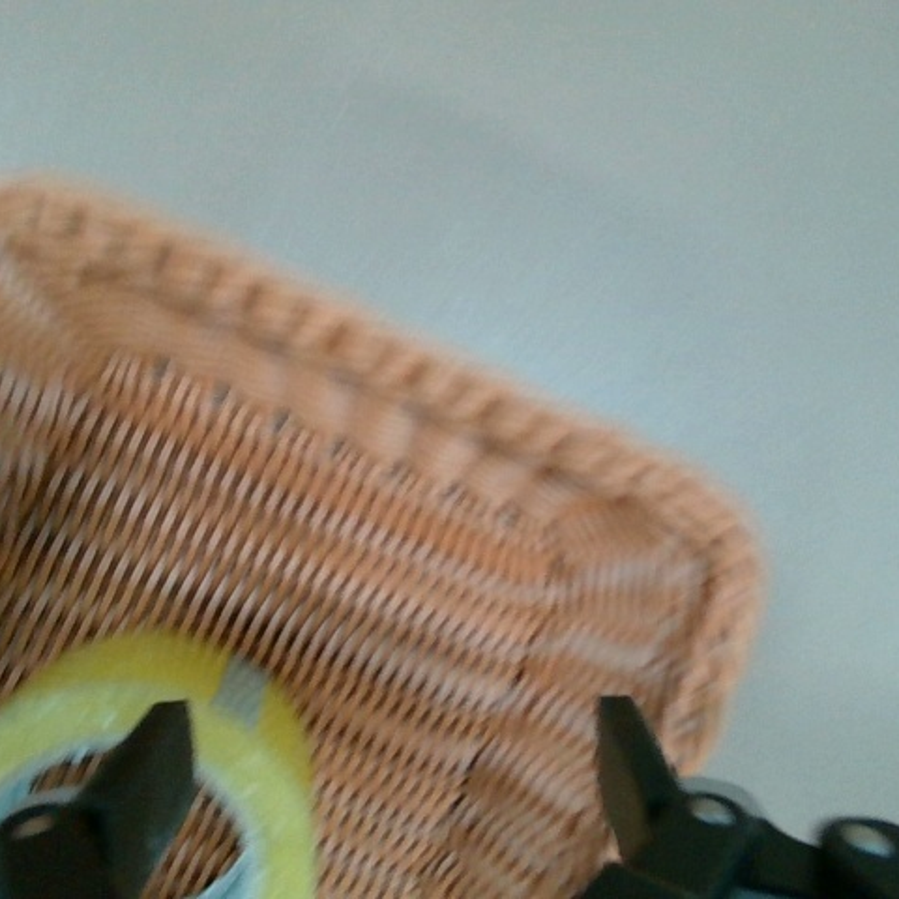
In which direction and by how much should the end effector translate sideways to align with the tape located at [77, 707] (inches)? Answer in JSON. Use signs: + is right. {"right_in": -3.2}
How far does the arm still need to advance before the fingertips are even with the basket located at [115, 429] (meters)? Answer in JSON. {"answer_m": 0.076}
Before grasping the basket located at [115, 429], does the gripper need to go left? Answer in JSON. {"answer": true}
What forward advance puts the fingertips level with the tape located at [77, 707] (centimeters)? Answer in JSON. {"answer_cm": 2.0}
